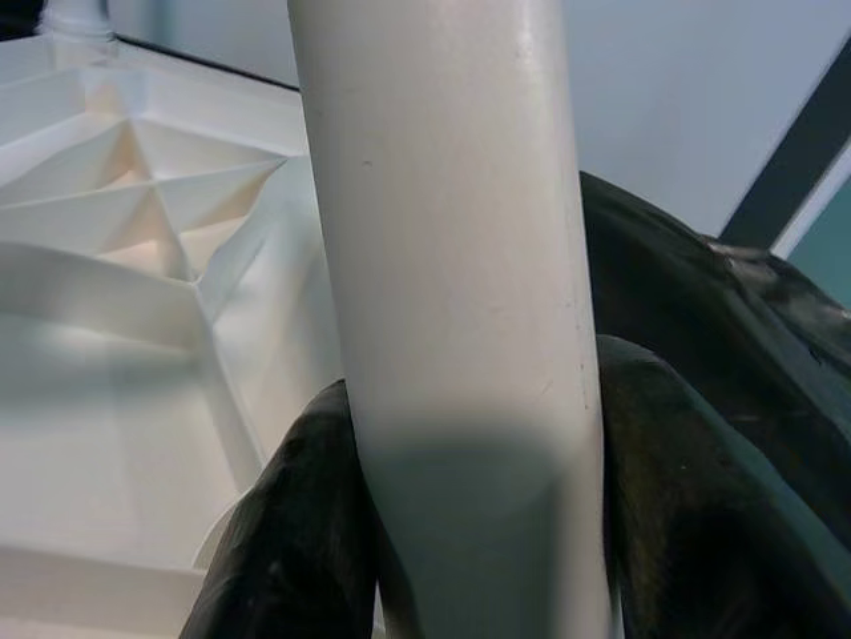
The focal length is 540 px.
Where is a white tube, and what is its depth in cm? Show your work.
Position in the image: (439, 105)
Edge pixels: (339, 329), (589, 304)
Size in pixels = √((589 - 339)² + (329 - 304)²) = 251 px
Real size ≈ 3.2 cm
Depth = focal length · real size / size in pixels = 540 · 3.2 / 251 = 6.9 cm
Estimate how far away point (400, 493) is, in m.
0.07
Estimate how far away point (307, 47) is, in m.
0.07
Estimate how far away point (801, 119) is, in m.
0.53
